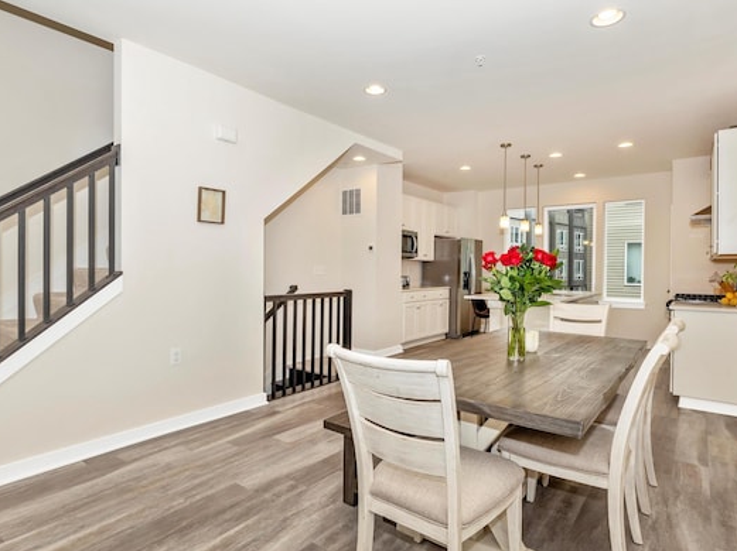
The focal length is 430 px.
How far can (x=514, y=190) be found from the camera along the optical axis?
7505 millimetres

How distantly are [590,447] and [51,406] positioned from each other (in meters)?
2.90

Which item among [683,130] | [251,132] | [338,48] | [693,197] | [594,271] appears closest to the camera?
[338,48]

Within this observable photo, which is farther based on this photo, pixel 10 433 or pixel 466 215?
pixel 466 215

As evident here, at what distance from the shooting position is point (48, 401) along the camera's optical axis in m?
2.56

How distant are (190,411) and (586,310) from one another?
3127mm

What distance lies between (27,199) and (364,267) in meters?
3.64

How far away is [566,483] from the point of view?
243cm

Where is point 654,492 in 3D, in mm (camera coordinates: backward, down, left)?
(-2338, 1186, -1560)

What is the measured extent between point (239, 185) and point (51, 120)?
144 centimetres

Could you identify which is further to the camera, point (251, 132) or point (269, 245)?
point (269, 245)

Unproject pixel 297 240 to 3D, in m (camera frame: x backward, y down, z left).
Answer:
(-5.45, -0.43, 0.88)

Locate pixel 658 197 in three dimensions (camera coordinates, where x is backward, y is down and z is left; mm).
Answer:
(-6270, -1132, -4196)

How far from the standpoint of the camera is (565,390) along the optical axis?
1702mm

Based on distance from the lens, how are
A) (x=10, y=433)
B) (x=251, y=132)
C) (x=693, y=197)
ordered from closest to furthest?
(x=10, y=433) < (x=251, y=132) < (x=693, y=197)

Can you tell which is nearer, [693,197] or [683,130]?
[683,130]

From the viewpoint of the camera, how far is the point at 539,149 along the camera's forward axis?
16.9ft

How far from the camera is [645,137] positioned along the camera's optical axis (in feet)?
15.3

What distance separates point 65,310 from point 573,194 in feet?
22.6

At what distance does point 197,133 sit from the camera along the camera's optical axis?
329cm

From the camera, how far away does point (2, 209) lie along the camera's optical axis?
2.41 metres

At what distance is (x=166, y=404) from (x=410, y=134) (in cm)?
349

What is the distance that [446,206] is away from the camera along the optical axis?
24.9 ft
